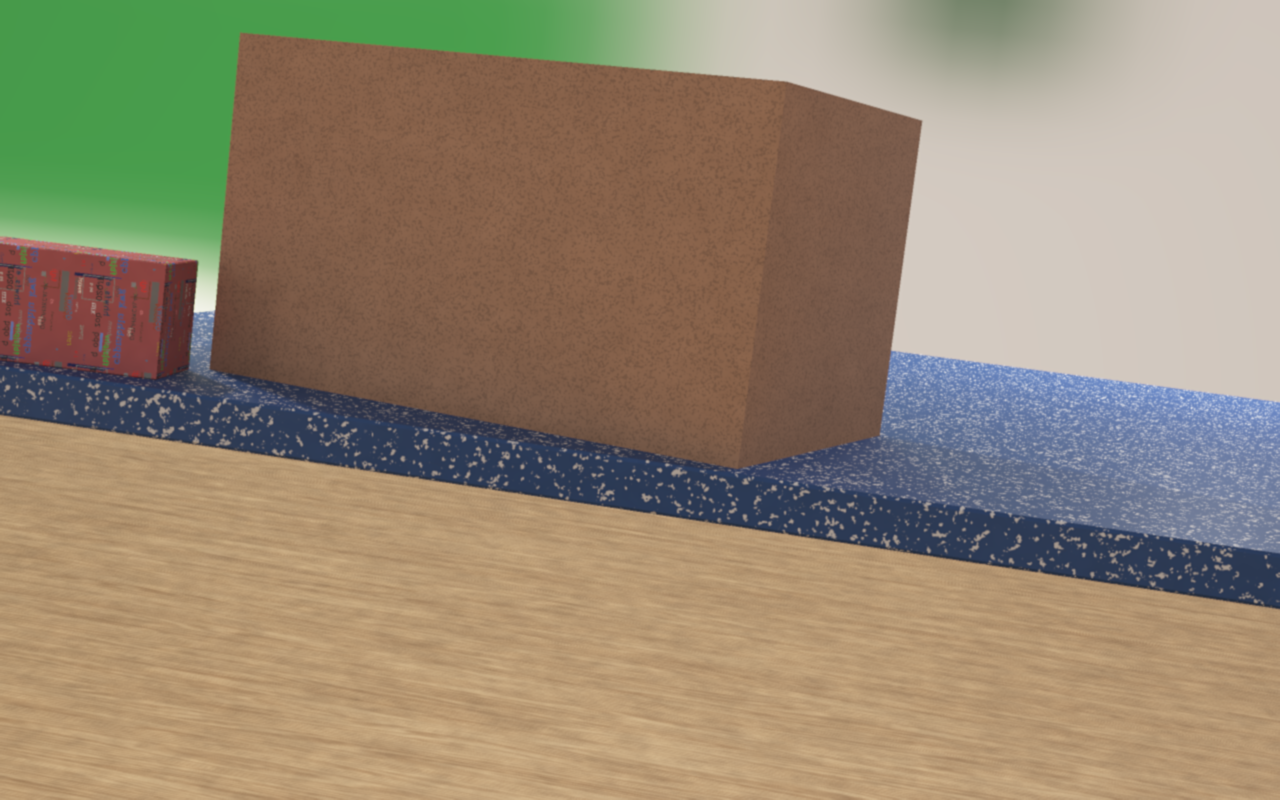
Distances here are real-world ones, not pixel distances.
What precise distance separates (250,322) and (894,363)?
892 mm

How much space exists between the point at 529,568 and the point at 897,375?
273.1 cm

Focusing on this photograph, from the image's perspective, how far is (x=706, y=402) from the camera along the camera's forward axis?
3.405ft

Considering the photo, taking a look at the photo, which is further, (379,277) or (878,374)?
(878,374)

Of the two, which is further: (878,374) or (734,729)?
(734,729)

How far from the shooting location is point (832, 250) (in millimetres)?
1117

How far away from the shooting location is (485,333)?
1099mm

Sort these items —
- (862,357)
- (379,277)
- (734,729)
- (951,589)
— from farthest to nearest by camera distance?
(951,589) > (734,729) > (862,357) > (379,277)

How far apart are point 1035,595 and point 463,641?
1823 millimetres

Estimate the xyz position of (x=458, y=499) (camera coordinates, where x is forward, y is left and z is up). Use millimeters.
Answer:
(5198, 523, -286)

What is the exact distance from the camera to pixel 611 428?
1065 mm

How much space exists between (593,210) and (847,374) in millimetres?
223

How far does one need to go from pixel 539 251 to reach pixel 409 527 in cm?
370.7

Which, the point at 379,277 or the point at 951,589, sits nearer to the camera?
the point at 379,277

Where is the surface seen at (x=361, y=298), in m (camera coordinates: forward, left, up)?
(1.136, 0.175, 0.064)

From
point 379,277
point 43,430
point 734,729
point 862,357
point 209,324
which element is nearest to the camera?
point 379,277

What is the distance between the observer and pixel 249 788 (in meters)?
2.688

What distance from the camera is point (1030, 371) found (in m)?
2.010

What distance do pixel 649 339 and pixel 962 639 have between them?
10.799ft

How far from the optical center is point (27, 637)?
130.86 inches

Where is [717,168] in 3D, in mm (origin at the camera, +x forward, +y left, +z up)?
(1027, -44, 132)

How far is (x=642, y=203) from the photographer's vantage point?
41.27 inches

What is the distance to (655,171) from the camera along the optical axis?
3.424 feet
